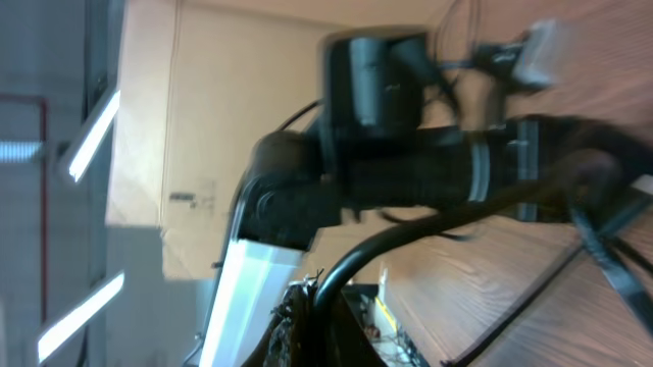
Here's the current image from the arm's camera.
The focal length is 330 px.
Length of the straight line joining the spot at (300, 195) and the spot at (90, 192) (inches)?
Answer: 156.3 in
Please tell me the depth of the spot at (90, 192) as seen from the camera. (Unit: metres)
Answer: 3.382 m
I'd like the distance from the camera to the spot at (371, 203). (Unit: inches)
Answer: 9.1 in
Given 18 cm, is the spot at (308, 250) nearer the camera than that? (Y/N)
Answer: N
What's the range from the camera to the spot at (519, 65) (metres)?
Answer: 0.221 m
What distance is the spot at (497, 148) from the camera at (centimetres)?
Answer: 22.1 cm
